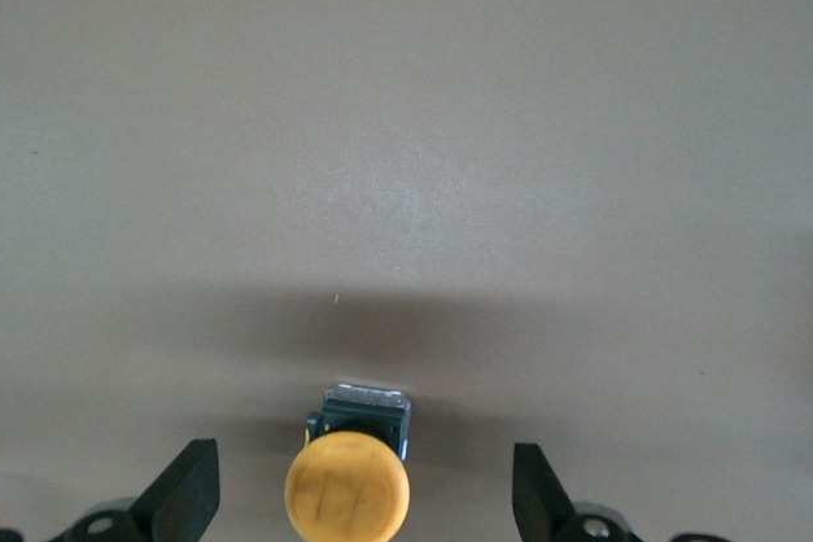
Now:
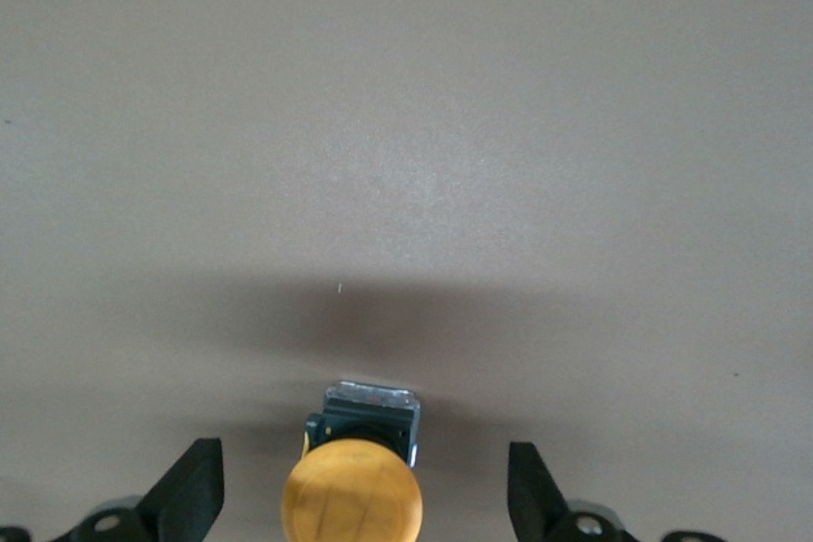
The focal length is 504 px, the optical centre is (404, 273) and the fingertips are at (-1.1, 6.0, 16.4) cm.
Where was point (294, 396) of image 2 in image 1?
[296, 397]
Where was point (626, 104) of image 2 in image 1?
[595, 126]
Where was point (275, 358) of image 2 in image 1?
[278, 364]
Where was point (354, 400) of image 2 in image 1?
[350, 400]
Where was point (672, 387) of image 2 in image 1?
[645, 385]
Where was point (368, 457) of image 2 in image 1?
[360, 446]
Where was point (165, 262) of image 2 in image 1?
[176, 277]
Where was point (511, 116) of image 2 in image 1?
[490, 139]
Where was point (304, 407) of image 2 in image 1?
[304, 407]
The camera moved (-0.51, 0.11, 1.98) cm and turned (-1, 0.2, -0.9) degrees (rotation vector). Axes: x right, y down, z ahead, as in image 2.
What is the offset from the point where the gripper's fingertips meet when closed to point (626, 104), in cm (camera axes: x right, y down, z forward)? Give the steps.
Same point in image 1: (595, 126)
Lens distortion: small
With the camera's turn undone = (595, 126) rotated by (1, -0.2, 0.9) degrees = (596, 120)
Disparity in x = 596 - 626 = -30 px
Pixels from centre = 596 - 404 = 192 px
Depth = (focal length * move right - pixels from centre * move ahead) / disparity = (504 * (-0.51) - 192 * 1.98) / (-30) = (-257.04 - 380.16) / (-30) = -637.2 / (-30) = 21.2 cm
Right of the camera ~ 9.5 cm
Down from the camera ~ -7.2 cm
From the fingertips = (right, down, depth) - fingertips = (9.5, -7.2, 21.2) - (-1.1, 6.0, 16.4) = (10.6, -13.2, 4.8) cm
Is that point where the fingertips would close? no
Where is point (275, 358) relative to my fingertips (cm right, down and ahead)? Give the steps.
Same point in image 1: (278, 364)
Lens distortion: small
With the camera's turn undone = (278, 364) rotated by (1, -0.2, 0.9) degrees = (275, 353)
Disparity in y = 353 - 358 = -5 px, too small to triangulate
Estimated depth ~ 21.0 cm
Right of the camera = (x - centre x) * depth / focal length = (275 - 404) * 21.0 / 504 = -5.4 cm
Down from the camera = (y - centre y) * depth / focal length = (358 - 273) * 21.0 / 504 = 3.5 cm
From the fingertips = (right, down, depth) - fingertips = (-5.4, 3.5, 21.0) - (-1.1, 6.0, 16.4) = (-4.3, -2.5, 4.6) cm
Is that point where the fingertips would close? no
